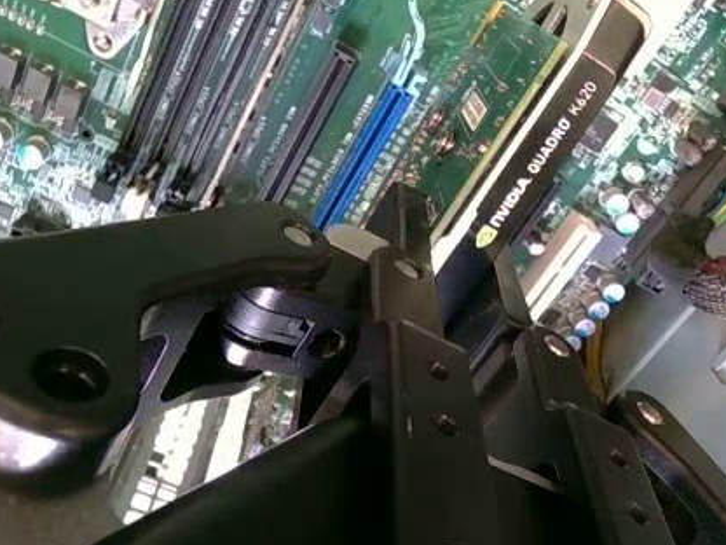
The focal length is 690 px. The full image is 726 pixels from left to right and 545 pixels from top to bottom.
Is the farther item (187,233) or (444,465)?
(187,233)

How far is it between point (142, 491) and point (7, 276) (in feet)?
0.51

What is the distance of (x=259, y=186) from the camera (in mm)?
243

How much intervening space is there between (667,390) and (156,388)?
0.605 ft

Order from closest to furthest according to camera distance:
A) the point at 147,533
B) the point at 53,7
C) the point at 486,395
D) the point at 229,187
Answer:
the point at 147,533
the point at 486,395
the point at 53,7
the point at 229,187

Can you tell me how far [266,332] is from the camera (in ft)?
0.36

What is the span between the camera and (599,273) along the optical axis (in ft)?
0.83

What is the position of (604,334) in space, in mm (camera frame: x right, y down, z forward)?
(96, 25, 267)

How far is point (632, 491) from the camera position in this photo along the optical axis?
0.288 feet

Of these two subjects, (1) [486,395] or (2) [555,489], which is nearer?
(2) [555,489]

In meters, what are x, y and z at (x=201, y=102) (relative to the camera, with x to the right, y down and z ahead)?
(-0.052, -0.056, 0.229)

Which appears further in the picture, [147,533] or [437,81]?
[437,81]

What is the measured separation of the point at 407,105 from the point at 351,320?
0.421 ft

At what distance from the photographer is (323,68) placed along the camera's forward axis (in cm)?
21.9

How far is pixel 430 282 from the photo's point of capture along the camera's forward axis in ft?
0.38

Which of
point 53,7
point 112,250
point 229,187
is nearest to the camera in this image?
point 112,250

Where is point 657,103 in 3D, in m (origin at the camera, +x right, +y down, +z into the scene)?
(0.099, -0.057, 0.225)

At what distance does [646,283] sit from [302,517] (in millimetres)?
196

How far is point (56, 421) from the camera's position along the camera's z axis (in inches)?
2.51

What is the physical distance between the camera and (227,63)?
0.731ft

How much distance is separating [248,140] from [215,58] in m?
0.03

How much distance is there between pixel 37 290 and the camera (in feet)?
0.25
